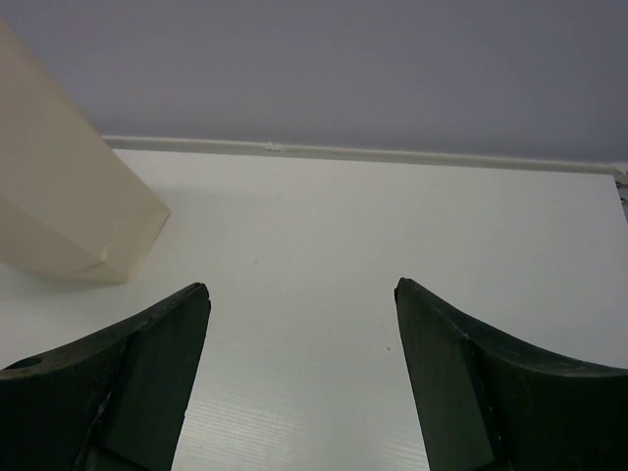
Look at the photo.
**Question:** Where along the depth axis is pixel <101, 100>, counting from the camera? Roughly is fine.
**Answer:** 64 centimeters, roughly.

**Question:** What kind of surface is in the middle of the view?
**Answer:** It is a plain, flat white surface, like a tabletop, with a few tiny specks on it.

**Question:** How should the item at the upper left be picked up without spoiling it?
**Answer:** Grip it gently by an edge, since it looks like thin material that could crease or crush if squeezed hard.

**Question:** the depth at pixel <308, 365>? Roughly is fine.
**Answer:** I'd estimate 42 centimeters.

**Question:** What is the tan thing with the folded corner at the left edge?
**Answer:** It looks like part of a brown paper bag or a similar paper package, though most of it is out of view.

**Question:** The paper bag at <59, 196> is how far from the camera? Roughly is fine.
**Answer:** Close to 39 centimeters.

